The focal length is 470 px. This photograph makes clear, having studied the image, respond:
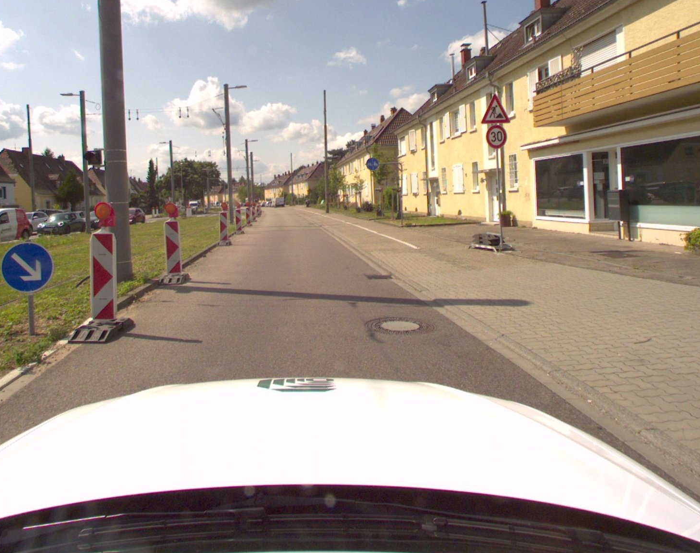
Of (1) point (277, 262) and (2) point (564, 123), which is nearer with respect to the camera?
(1) point (277, 262)

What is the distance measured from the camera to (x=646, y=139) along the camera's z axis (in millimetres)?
12478

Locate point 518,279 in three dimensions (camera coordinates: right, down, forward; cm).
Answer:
(279, 1, 848)

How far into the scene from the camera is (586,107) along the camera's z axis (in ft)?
42.4

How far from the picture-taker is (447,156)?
26.1 m

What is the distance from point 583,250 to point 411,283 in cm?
558

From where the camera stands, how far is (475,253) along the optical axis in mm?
12028

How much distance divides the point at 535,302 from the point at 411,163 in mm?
27344

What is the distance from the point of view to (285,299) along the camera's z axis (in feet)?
23.6

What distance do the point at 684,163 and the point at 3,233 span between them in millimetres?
25235

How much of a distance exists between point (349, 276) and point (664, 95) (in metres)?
8.43

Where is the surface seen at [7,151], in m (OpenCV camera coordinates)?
(-44.27, -15.59, 53.79)

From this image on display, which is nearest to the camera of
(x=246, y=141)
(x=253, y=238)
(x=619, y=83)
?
(x=619, y=83)

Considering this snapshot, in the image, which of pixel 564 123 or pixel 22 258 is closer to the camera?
pixel 22 258

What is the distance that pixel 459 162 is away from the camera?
968 inches

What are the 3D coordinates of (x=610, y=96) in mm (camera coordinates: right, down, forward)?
(6404, -4455, 11984)

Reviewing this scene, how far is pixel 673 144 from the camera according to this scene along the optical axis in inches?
466

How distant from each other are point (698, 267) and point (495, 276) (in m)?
3.63

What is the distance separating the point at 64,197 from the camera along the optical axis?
5741 centimetres

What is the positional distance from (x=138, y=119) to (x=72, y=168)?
41.8 m

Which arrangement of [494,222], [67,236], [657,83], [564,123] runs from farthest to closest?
[67,236] > [494,222] > [564,123] > [657,83]

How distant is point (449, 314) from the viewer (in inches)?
255

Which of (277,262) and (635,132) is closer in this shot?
(277,262)
